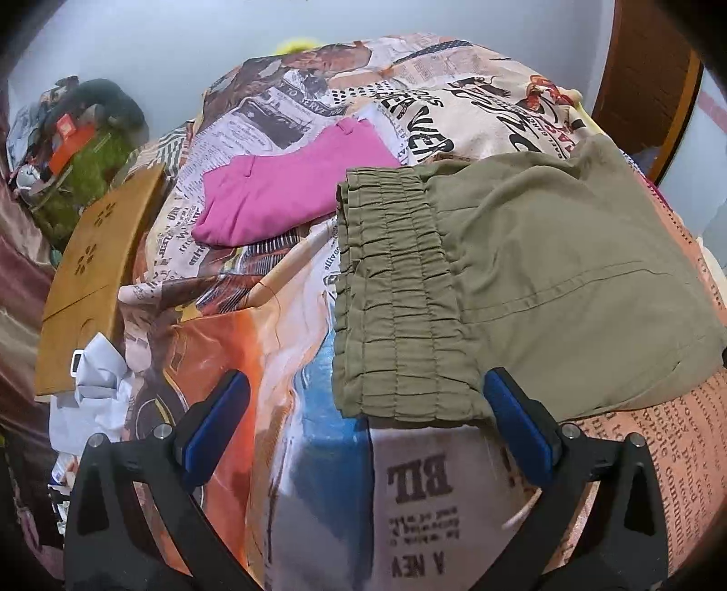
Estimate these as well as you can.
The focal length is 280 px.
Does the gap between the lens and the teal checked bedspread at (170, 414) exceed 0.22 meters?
I don't see the teal checked bedspread anywhere in the frame.
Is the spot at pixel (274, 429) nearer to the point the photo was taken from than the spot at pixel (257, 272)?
yes
